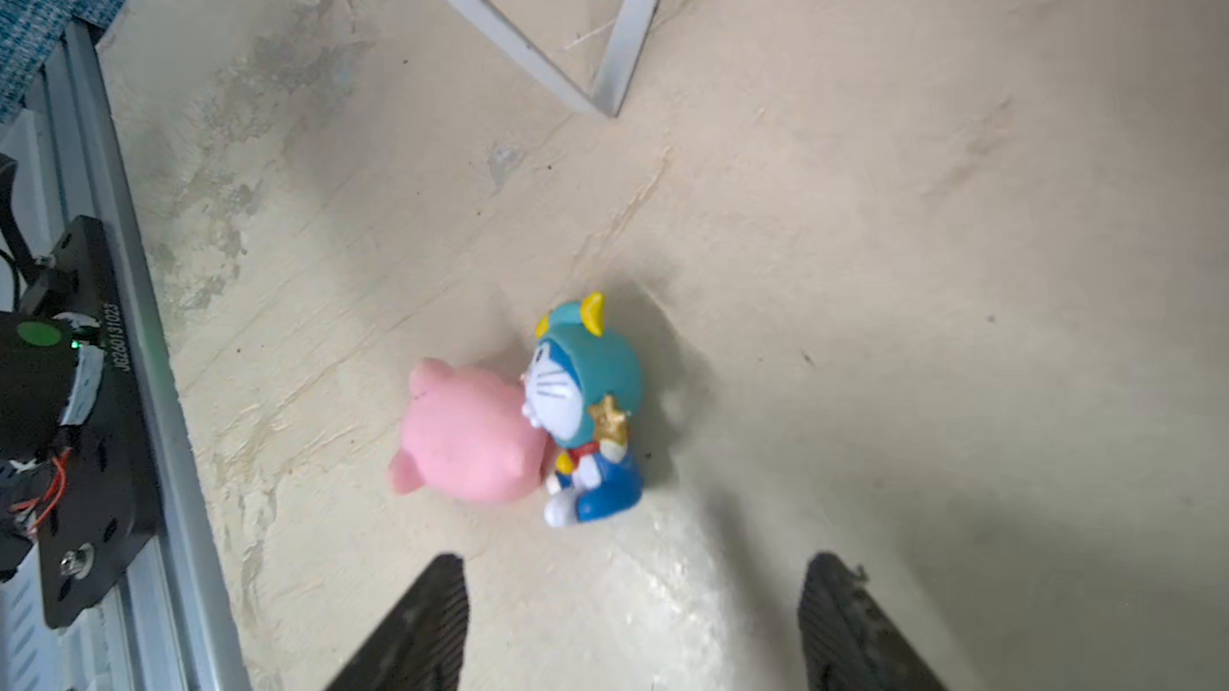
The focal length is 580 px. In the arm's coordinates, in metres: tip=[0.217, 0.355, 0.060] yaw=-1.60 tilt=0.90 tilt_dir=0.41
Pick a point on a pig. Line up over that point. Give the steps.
Pig: pixel (465, 439)
Where the gripper would land: (721, 558)
Offset right in the picture: about -0.056 m
Offset up in the picture: about 0.024 m
Picture right, in the arm's axes = (cos(yaw), sin(yaw)) = (cos(-1.60), sin(-1.60)) = (-0.029, -1.000)
Picture up, in the arm's axes = (-sin(yaw), cos(yaw)) = (1.000, -0.029)
Move = offset right * picture right + offset up * picture up = -0.056 * (-0.029, -1.000) + 0.024 * (1.000, -0.029) = (0.026, 0.055) m
Goal = tip + move = (0.217, 0.355) + (0.026, 0.055) = (0.243, 0.410) m
Length of the move = sqrt(0.026^2 + 0.055^2) = 0.061 m
Already lined up (within 0.02 m)? 0.061 >= 0.02, so no
